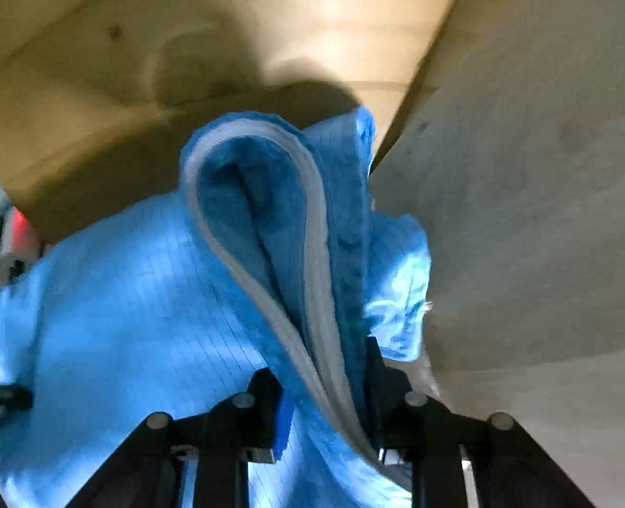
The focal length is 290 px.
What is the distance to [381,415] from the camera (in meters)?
0.07

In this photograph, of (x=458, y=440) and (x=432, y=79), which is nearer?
(x=458, y=440)

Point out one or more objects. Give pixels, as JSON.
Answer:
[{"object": "garment", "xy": [117, 309]}]

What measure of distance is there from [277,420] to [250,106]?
7.45 inches

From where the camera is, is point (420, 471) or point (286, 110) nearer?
point (420, 471)

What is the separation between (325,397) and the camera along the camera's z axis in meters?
0.08

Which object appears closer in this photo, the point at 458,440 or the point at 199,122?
the point at 458,440

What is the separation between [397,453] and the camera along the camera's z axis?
0.06 metres

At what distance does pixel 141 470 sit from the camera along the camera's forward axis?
4.5 cm

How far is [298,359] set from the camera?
0.256 feet

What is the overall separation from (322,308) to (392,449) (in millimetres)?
46

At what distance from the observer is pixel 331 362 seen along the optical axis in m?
0.08

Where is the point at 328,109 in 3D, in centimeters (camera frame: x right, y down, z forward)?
(1.1, -11.0, 20.2)

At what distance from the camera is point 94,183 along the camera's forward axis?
0.17 metres

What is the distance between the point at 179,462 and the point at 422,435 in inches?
2.58

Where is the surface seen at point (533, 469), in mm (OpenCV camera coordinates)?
(53, 52, 40)

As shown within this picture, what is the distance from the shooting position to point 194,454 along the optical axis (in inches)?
2.38
